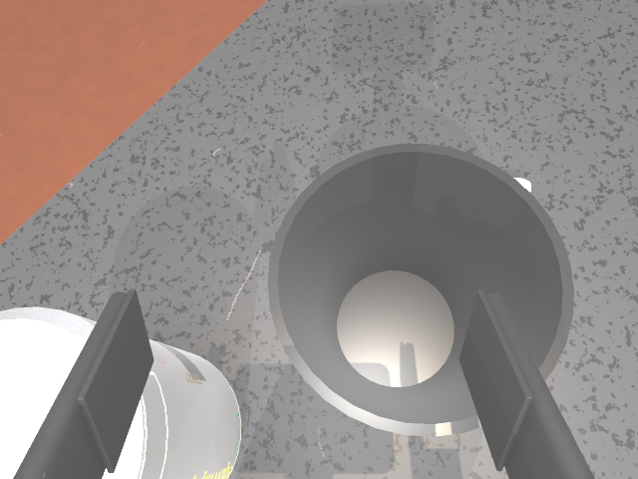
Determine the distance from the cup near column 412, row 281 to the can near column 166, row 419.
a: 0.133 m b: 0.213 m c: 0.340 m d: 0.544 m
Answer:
a
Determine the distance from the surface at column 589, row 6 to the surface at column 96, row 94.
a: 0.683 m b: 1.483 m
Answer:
b
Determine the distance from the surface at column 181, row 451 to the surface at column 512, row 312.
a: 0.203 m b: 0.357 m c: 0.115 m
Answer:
c
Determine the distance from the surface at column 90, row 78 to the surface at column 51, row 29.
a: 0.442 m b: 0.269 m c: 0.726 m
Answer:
b
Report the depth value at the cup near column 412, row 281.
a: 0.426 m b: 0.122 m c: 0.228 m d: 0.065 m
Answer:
c
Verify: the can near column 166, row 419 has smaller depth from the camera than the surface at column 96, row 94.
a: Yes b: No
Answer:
a
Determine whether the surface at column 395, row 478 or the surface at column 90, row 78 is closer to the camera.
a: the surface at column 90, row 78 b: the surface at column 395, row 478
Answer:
b
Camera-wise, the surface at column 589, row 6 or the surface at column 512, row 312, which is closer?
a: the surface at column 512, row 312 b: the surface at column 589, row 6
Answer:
a
